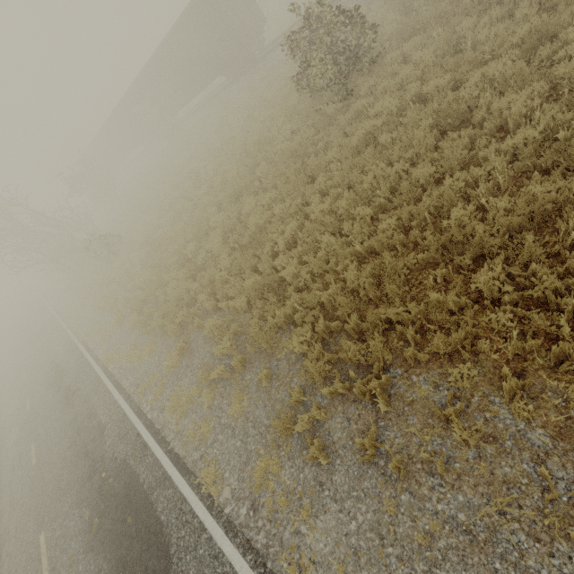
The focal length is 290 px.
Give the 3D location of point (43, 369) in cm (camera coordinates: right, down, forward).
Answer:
(-1357, 462, 1600)

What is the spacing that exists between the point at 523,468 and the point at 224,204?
11.0m

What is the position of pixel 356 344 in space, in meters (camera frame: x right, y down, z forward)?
(1.20, 1.00, 4.96)

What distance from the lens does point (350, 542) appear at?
147 inches

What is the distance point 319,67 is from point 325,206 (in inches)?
203

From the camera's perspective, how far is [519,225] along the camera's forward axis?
4.37 m

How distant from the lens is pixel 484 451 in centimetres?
338

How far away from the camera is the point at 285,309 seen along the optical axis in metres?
6.47

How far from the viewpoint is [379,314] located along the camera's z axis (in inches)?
195

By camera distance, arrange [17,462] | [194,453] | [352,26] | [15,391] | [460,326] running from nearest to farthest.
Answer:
[460,326] < [194,453] < [352,26] < [17,462] < [15,391]

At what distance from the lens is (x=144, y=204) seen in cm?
2208

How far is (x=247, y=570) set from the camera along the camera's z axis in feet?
13.7

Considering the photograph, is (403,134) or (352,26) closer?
(403,134)

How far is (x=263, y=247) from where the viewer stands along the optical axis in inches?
334

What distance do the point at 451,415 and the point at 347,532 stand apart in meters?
2.07

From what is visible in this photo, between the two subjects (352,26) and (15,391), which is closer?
(352,26)

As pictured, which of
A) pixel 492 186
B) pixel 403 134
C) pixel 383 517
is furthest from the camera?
pixel 403 134

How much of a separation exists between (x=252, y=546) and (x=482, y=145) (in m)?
8.26

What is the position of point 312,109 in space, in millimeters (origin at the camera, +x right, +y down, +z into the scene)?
(957, -6635, 10750)

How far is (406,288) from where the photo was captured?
15.6 ft

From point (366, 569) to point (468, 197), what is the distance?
6.00 meters

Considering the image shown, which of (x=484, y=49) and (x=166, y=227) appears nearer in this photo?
(x=484, y=49)

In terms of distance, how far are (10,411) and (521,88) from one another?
2495 centimetres
